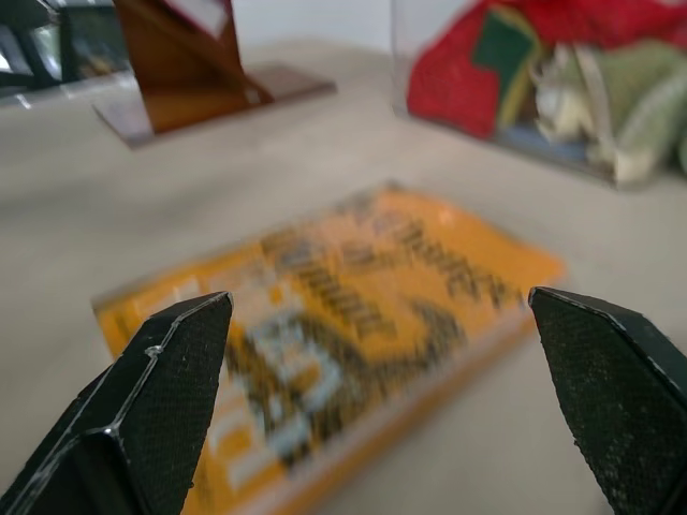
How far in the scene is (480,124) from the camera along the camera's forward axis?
17.09 inches

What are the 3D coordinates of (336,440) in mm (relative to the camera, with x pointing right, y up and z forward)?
(-1, -73, 169)

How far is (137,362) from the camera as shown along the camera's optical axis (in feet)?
0.215

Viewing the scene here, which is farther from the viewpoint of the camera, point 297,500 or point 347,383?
point 347,383

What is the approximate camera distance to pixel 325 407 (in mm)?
181

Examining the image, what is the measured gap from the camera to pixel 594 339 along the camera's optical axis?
7.7 centimetres

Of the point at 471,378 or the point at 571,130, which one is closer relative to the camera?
the point at 471,378

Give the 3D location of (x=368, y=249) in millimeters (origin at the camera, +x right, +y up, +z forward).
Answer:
(19, 6, 271)

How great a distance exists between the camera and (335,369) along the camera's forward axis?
7.74 inches

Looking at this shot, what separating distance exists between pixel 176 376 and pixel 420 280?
0.187m

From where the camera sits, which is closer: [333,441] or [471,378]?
[333,441]

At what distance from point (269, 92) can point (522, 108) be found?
0.306 meters

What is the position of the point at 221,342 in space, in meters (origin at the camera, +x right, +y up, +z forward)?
(-0.026, -0.019, 0.096)

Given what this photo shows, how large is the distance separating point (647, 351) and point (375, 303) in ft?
0.553

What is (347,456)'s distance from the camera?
0.170m

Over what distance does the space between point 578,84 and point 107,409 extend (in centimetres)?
41.8

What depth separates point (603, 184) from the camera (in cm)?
36.6

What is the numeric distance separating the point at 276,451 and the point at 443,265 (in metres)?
0.142

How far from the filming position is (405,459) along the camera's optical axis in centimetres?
18.4

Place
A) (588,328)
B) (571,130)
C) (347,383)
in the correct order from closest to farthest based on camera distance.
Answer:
(588,328) < (347,383) < (571,130)

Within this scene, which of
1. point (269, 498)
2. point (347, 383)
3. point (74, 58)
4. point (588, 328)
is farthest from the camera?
point (74, 58)

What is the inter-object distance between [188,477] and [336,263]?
19.3 cm

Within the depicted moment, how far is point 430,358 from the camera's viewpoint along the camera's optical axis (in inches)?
7.78
